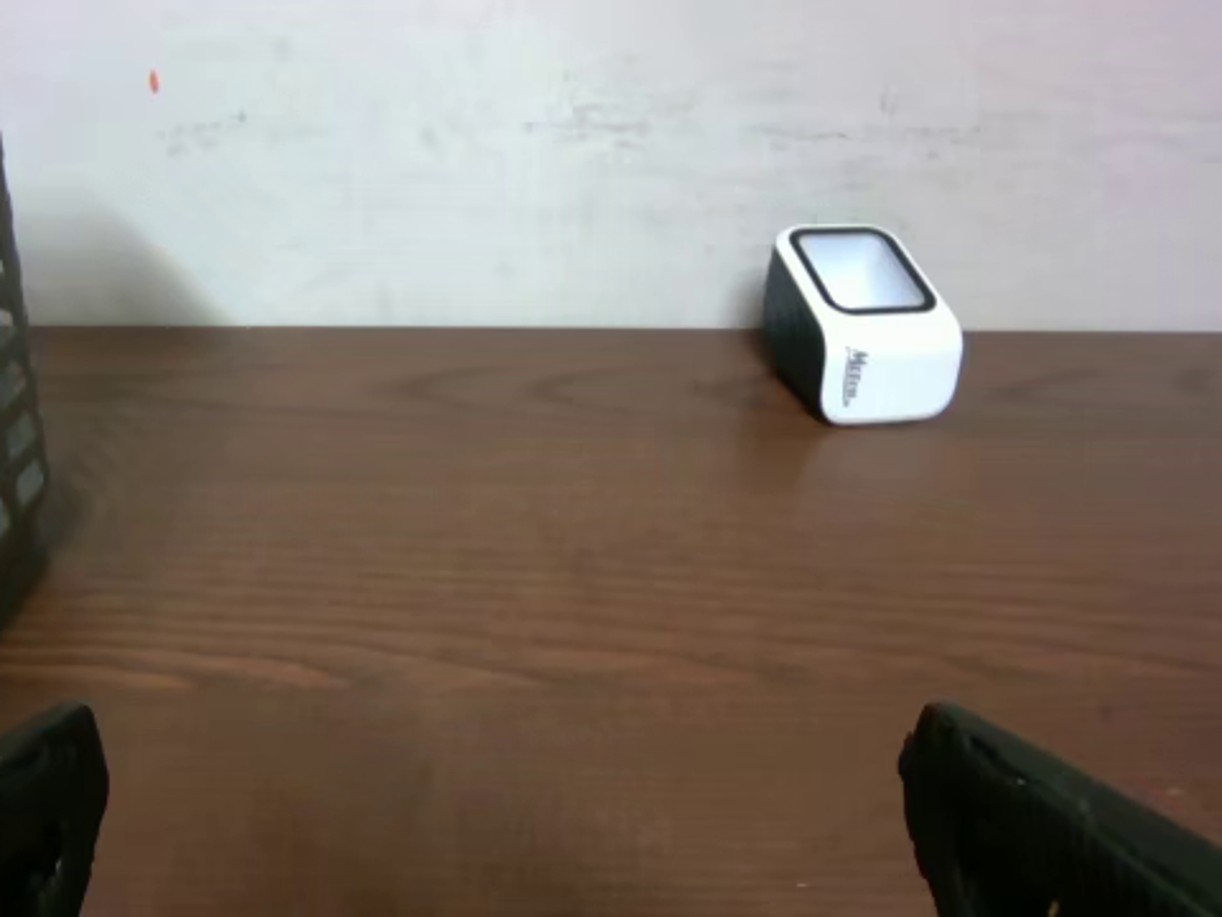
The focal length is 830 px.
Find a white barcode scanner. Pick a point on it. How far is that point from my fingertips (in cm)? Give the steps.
Where the fingertips would meet: pixel (489, 752), depth ≈ 9.5 cm
White barcode scanner: pixel (861, 329), depth ≈ 47.5 cm
Ahead = object depth − fingertip depth = 47.5 − 9.5 = 38.0 cm
Right of the fingertips ≈ 21.1 cm
Down from the fingertips ≈ -10.9 cm
Straight-line distance = √(ahead² + right² + down²) = √(38.0² + 21.1² + (-10.9)²) = 44.8 cm
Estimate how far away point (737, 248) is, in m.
0.593
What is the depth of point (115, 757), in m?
0.289
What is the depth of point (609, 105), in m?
0.541
